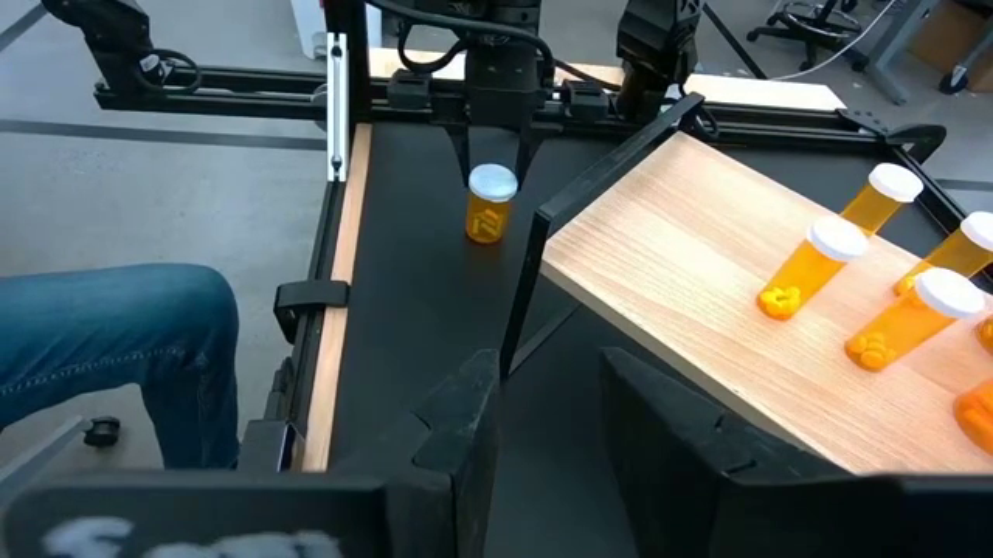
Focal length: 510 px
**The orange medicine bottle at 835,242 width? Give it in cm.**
2.3 cm

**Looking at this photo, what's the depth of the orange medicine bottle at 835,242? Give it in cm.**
25.1 cm

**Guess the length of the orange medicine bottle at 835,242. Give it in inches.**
2.5 in

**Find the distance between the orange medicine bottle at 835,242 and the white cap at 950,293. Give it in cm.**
5.2 cm

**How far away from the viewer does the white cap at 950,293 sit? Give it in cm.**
23.2 cm

